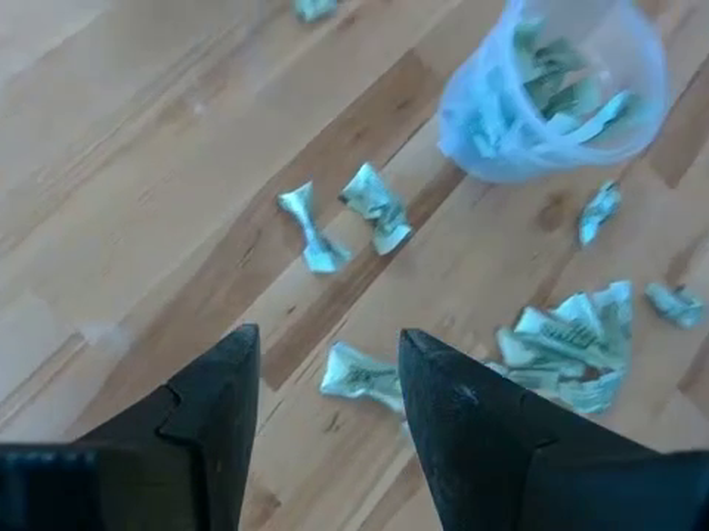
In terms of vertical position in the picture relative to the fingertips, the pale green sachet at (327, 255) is further up.
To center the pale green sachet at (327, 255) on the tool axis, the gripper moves 1cm to the right and 3cm down.
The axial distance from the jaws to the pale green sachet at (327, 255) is 16cm.
